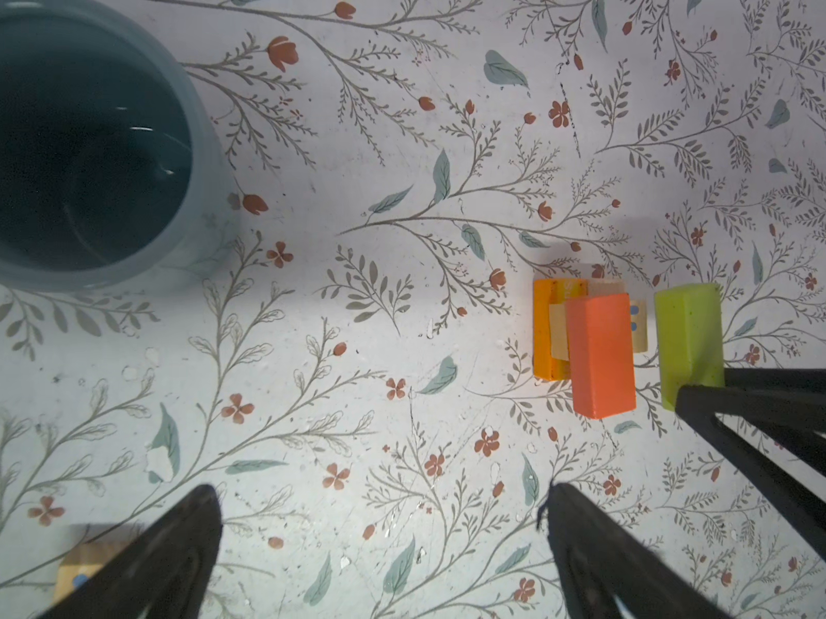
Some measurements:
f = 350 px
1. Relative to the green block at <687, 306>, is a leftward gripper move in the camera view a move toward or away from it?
away from
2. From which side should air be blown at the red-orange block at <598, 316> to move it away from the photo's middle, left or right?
left
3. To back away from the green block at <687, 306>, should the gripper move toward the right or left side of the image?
left
